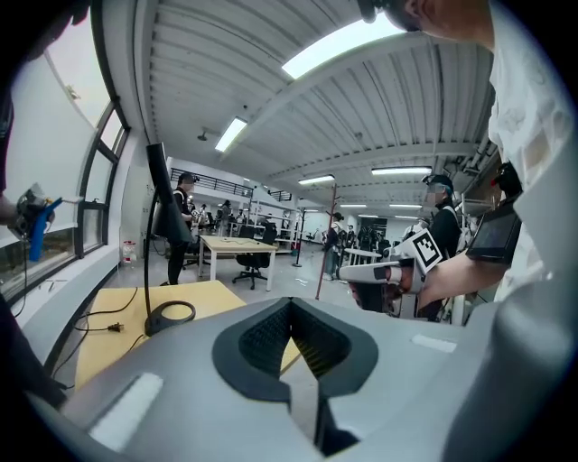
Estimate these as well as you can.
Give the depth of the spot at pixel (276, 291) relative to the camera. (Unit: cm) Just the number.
223
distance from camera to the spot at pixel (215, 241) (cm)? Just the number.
188
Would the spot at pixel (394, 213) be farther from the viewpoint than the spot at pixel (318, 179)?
Yep.
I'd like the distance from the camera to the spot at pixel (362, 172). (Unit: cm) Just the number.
332
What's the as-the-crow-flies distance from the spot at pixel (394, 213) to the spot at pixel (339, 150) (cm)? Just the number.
401
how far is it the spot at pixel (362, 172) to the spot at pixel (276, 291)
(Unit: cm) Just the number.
365
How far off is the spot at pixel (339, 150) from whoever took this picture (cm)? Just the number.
257
